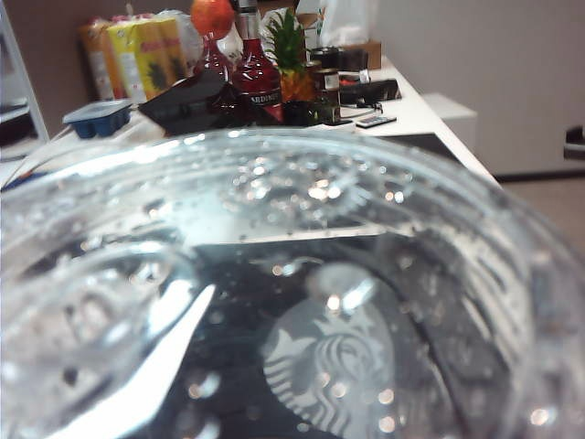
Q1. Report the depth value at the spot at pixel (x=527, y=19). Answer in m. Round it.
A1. The camera is 1.62 m from the spot at pixel (x=527, y=19).

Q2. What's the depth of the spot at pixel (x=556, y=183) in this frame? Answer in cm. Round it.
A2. 204 cm from the camera.

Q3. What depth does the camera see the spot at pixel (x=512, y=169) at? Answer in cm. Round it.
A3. Maybe 192 cm.

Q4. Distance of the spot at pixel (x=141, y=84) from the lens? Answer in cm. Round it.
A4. Close to 74 cm.

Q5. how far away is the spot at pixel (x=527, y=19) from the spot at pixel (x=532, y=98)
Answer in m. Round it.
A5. I'd say 0.32 m.

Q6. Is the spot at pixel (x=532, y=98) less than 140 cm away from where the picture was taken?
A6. No.

